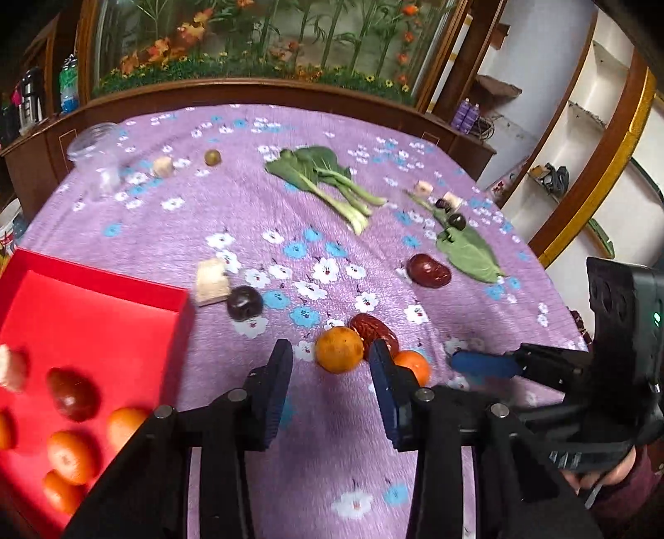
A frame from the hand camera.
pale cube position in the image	(211, 282)
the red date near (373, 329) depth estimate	18.7 cm
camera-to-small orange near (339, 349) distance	16.3 cm
